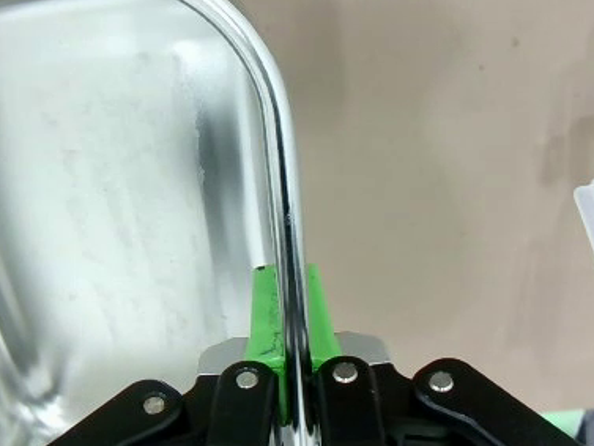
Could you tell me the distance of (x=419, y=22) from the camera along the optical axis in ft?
1.03

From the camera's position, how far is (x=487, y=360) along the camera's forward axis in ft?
1.36

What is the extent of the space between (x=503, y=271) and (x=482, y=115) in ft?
0.37

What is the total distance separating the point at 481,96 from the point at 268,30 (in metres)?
0.13

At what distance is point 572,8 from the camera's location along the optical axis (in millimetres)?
305

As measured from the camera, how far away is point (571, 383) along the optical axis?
425 mm

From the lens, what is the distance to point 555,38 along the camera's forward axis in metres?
0.31

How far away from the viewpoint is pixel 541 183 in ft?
1.16

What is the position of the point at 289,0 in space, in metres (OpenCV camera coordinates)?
(-0.004, -0.126, 0.311)

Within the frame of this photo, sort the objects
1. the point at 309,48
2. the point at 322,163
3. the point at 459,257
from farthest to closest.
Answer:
1. the point at 459,257
2. the point at 322,163
3. the point at 309,48

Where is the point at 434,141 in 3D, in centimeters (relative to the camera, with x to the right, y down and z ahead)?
(8.5, -5.0, 34.4)

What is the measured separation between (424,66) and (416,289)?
152 mm

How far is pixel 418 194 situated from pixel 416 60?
0.09 meters

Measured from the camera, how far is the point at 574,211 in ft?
1.19

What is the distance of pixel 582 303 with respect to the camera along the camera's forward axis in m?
0.39

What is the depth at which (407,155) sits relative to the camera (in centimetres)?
34.9

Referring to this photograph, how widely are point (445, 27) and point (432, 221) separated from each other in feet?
0.41

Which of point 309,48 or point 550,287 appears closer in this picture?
point 309,48

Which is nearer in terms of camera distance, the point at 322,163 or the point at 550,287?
the point at 322,163

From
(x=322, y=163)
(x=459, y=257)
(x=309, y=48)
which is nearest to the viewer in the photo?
(x=309, y=48)

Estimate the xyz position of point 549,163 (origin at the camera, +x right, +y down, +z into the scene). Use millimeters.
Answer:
(164, -36, 348)

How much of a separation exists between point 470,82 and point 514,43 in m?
0.04
